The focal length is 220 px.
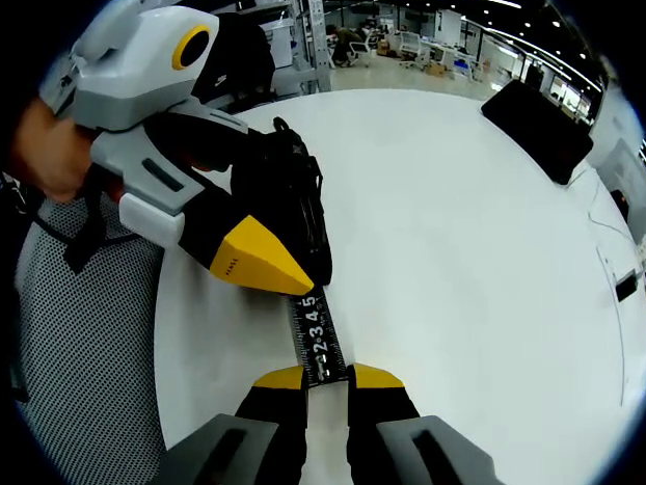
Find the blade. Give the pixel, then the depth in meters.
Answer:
[315, 329], 0.109 meters

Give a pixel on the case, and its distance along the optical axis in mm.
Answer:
(293,195), 128 mm

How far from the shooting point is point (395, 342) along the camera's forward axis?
129 millimetres

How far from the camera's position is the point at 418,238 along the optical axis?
0.168m

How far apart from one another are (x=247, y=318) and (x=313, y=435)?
0.315ft

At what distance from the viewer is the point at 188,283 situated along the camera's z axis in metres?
0.169

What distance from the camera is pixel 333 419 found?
0.106 metres

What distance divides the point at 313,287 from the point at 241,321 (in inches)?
2.59

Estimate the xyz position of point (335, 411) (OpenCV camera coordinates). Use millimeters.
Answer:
(8, 106, 108)

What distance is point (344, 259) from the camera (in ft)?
0.545

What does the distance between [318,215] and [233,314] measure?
0.098 metres

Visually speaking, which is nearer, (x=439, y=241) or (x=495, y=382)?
(x=495, y=382)

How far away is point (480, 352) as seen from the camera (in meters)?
0.114

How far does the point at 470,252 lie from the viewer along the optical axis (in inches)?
6.14

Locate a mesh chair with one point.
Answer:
(87, 335)

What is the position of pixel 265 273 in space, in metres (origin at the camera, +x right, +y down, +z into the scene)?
(-0.028, 0.015, 0.104)

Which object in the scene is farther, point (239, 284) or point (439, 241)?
point (439, 241)

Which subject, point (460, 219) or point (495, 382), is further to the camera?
point (460, 219)

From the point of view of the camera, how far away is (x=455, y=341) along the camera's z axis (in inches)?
4.81

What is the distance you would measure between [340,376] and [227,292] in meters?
0.109
